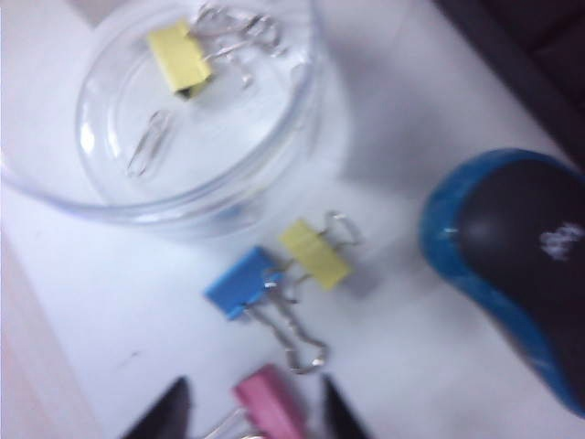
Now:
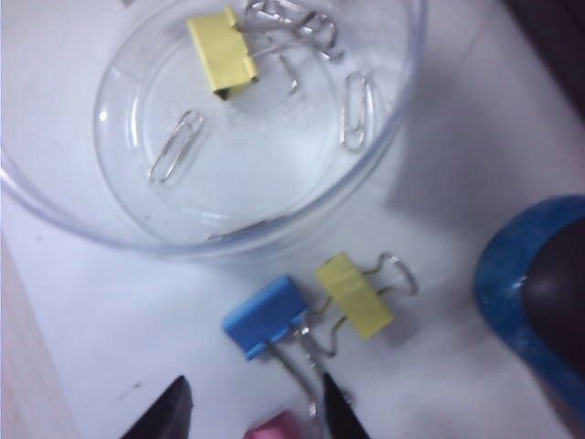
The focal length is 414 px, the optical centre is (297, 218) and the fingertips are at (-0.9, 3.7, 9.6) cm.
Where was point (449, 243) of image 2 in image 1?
[398, 205]
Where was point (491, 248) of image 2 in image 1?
[429, 202]
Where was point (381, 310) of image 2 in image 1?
[338, 264]
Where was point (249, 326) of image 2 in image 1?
[227, 290]
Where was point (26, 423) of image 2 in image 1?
[45, 412]
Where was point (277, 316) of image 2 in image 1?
[251, 281]
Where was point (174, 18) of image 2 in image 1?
[136, 35]
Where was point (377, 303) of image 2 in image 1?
[333, 258]
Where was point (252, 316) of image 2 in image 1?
[228, 282]
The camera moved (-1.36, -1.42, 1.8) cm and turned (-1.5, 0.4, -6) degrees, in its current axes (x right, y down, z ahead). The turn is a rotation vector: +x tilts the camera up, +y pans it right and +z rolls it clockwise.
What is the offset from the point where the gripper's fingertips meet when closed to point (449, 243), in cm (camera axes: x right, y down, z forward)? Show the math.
Match in image 1: (398, 205)
Lens distortion: small
Without the rotation = (398, 205) rotated by (1.5, -0.4, 6) degrees = (396, 205)
Disparity in x = 396 − 449 = -53 px
Pixels from centre = 396 − 297 = 99 px
Depth = (focal length × move right − pixels from centre × move ahead) ÷ disparity = (414 × (-1.36) − 99 × 1.8) ÷ (-53) = (-563.04 − 178.2) ÷ (-53) = -741.24 ÷ (-53) = 14.0 cm
Right of the camera = (x − centre x) × depth ÷ focal length = (449 − 297) × 14.0 ÷ 414 = 5.1 cm
Down from the camera = (y − centre y) × depth ÷ focal length = (243 − 218) × 14.0 ÷ 414 = 0.8 cm
From the fingertips = (right, down, depth) − fingertips = (5.1, 0.8, 14.0) − (-0.9, 3.7, 9.6) = (6.0, -2.9, 4.4) cm
Between the fingers? no
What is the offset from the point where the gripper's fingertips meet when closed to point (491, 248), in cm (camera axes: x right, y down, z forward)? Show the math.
Match in image 1: (429, 202)
Lens distortion: small
Without the rotation = (429, 202) rotated by (1.5, -0.4, 6) degrees = (427, 205)
Disparity in x = 427 − 491 = -64 px
Pixels from centre = 427 − 297 = 130 px
Depth = (focal length × move right − pixels from centre × move ahead) ÷ disparity = (414 × (-1.36) − 130 × 1.8) ÷ (-64) = (-563.04 − 234) ÷ (-64) = -797.04 ÷ (-64) = 12.5 cm
Right of the camera = (x − centre x) × depth ÷ focal length = (491 − 297) × 12.5 ÷ 414 = 5.9 cm
Down from the camera = (y − centre y) × depth ÷ focal length = (248 − 218) × 12.5 ÷ 414 = 0.9 cm
From the fingertips = (right, down, depth) − fingertips = (5.9, 0.9, 12.5) − (-0.9, 3.7, 9.6) = (6.8, -2.8, 2.9) cm
Between the fingers? no
